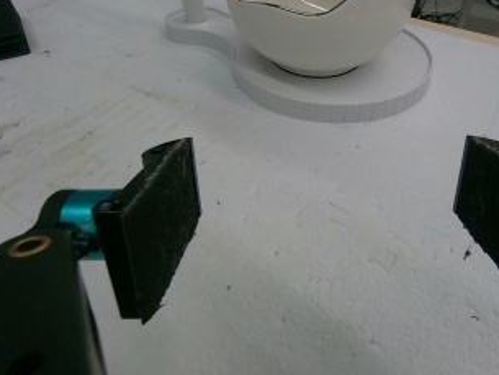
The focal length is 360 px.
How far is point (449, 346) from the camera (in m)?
0.145
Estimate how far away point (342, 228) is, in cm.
18.6
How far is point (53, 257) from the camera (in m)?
0.062
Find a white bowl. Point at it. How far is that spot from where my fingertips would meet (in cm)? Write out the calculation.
Where the fingertips would meet: at (327, 198), depth ≈ 11.2 cm
White bowl: at (319, 27), depth ≈ 21.4 cm
Forward = object depth − fingertip depth = 21.4 − 11.2 = 10.2 cm
Right of the fingertips ≈ 0.4 cm
Down from the fingertips ≈ -9.8 cm
Straight-line distance = √(forward² + right² + down²) = √(10.2² + 0.4² + (-9.8)²) = 14.2 cm
